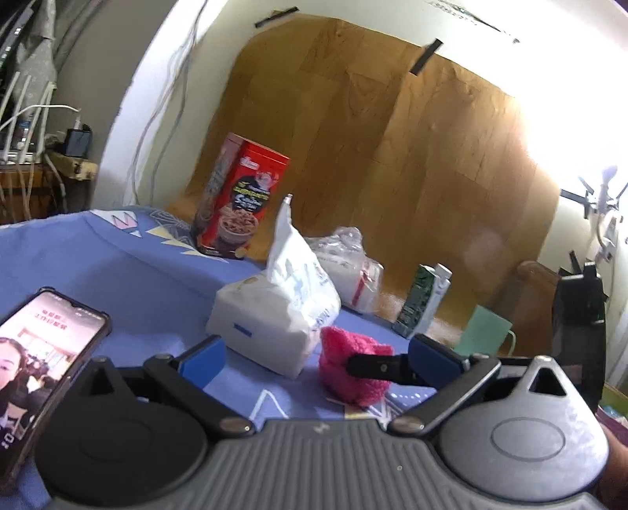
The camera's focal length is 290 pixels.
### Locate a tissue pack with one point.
column 283, row 314

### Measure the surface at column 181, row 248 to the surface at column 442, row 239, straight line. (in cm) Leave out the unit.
46.7

